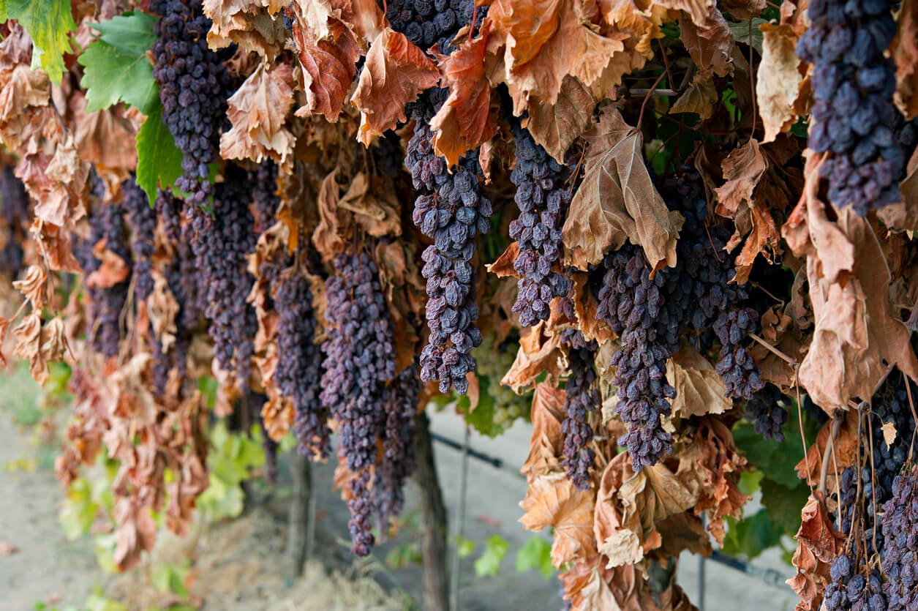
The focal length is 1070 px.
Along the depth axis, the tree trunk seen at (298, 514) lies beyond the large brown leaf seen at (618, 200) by 151.4 cm.
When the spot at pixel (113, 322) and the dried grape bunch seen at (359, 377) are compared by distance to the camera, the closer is the dried grape bunch seen at (359, 377).
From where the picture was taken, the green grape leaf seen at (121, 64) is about 108.5 cm away.
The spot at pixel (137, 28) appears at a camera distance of 109.4 cm.
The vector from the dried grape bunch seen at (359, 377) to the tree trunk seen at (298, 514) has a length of 134.1 cm.
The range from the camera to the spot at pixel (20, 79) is 108.8 cm.
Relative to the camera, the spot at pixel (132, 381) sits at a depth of 156.3 cm.
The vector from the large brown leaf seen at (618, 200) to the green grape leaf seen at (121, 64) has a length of 56.3 cm.
